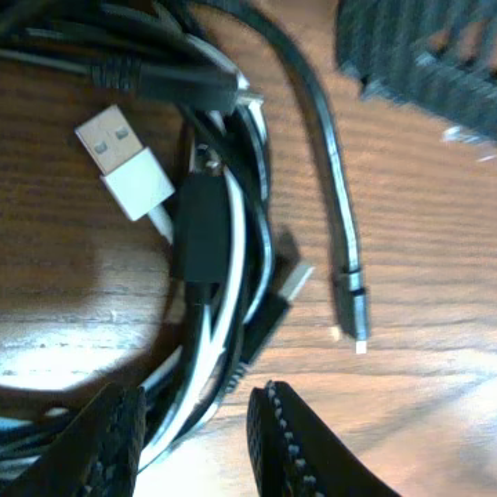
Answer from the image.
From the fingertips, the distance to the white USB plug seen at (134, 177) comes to 2 inches.
